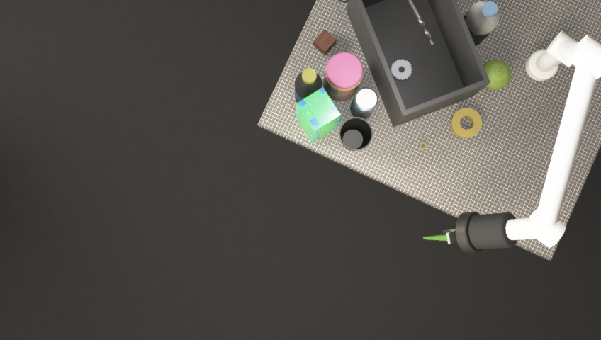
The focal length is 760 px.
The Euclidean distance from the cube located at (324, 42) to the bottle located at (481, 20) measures 0.36m.
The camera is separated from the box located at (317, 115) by 1.57m.
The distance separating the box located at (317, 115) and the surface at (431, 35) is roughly 0.40m.
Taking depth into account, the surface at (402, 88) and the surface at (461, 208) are 0.31m apart.
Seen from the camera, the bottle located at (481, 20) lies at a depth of 1.62m.
